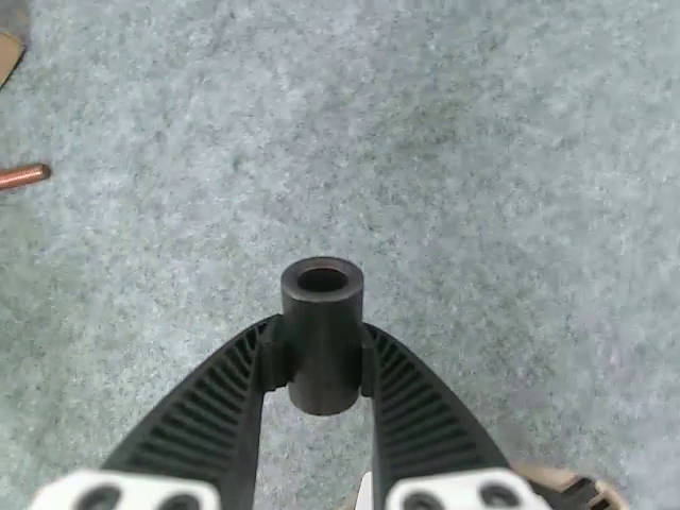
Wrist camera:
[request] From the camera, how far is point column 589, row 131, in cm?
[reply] 23.8 centimetres.
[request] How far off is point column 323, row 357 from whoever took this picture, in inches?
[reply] 4.7 inches.
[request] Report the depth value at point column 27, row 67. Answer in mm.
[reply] 287 millimetres.
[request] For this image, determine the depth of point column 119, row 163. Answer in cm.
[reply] 27.4 centimetres.
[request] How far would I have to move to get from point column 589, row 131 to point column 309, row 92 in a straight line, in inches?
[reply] 5.7 inches.
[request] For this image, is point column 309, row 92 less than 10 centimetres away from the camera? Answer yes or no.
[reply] No.
